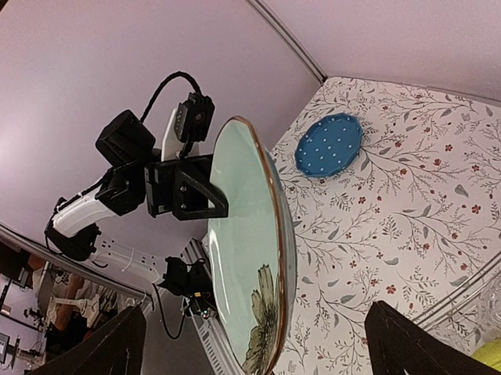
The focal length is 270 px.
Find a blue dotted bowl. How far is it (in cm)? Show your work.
Position in the image: (327, 148)
Endpoints: (303, 172), (356, 119)
Span in the image = sqrt((356 - 303)^2 + (172 - 119)^2) = 75 px
Physical span: about 19.1 cm
Distance = focal length * physical span / span in the image = 270 * 19.1 / 75 = 68.8 cm
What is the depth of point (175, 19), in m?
0.625
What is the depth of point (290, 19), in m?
0.691
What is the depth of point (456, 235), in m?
0.342
